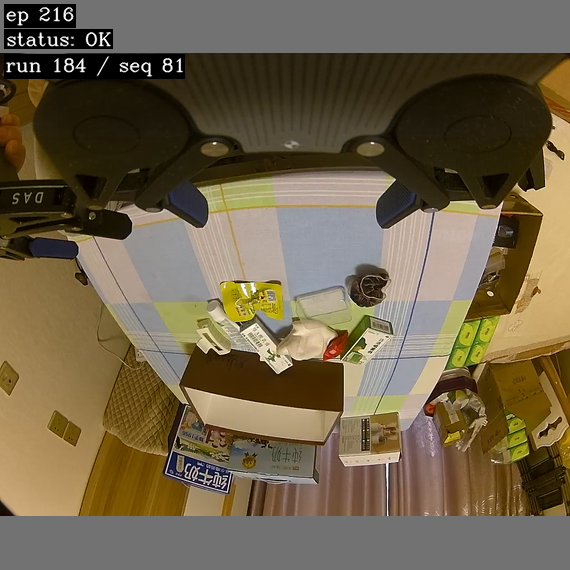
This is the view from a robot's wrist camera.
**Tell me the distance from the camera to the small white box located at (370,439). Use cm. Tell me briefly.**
Depth: 66.0 centimetres.

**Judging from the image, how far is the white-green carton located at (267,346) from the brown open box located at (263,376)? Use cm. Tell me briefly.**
About 7.8 centimetres, straight-line.

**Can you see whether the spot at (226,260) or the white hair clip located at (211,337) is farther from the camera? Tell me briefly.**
I'd go with the white hair clip located at (211,337).

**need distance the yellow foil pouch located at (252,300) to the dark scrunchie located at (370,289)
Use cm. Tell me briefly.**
About 19.3 centimetres apart.

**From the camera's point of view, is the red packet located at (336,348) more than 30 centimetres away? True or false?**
true

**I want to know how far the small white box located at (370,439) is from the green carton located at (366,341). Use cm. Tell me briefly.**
approx 40.3 centimetres

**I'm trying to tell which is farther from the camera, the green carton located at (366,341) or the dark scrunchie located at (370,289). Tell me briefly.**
The green carton is further.

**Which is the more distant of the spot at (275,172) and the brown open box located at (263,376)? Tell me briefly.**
It's the brown open box located at (263,376).

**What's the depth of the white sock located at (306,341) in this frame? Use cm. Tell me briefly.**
47.5 centimetres or so.

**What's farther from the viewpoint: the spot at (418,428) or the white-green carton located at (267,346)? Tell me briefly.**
The more distant is the spot at (418,428).

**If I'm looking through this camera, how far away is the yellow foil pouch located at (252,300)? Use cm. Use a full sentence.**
The camera is 44.3 centimetres from the yellow foil pouch located at (252,300).

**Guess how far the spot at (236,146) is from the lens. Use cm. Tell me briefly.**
The spot at (236,146) sits about 6.1 centimetres away.

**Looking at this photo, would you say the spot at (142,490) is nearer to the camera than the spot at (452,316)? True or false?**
false

